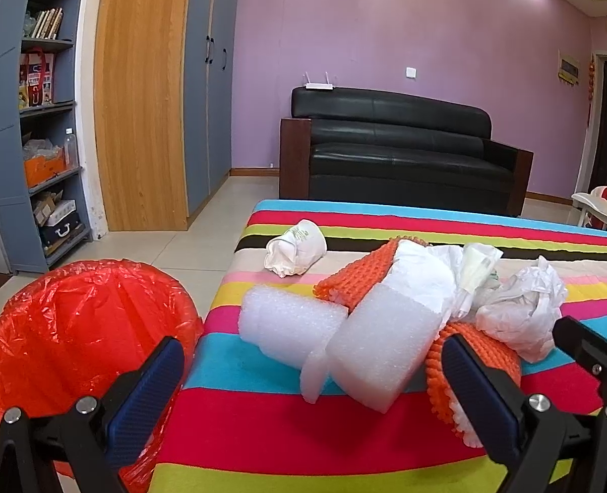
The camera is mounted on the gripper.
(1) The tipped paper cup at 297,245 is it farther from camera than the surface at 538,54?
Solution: No
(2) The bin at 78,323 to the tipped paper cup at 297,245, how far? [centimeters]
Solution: 31.4
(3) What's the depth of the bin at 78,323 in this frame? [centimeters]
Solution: 32.8
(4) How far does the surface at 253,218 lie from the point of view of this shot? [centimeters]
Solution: 53.2
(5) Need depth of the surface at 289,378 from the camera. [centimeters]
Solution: 22.3
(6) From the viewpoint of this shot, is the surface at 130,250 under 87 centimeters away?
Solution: No
